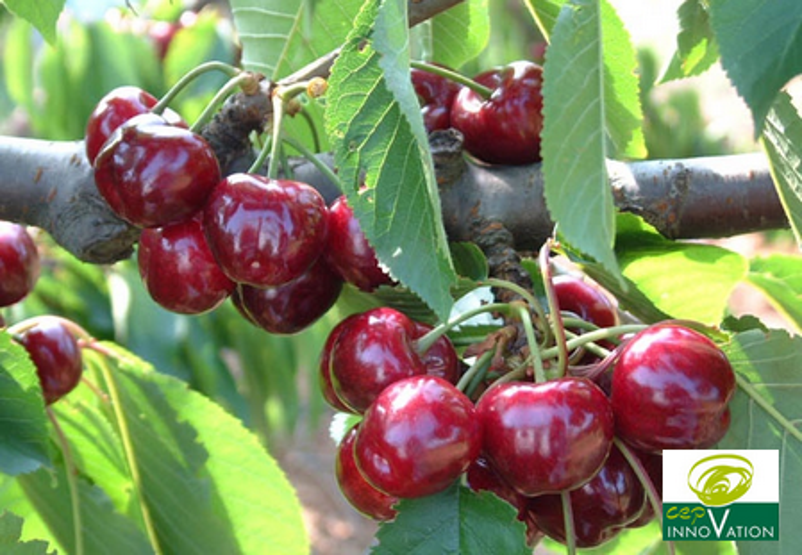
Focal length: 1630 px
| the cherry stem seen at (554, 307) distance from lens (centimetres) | 35 |
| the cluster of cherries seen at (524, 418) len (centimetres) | 8 |
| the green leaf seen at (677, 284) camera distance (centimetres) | 39 |
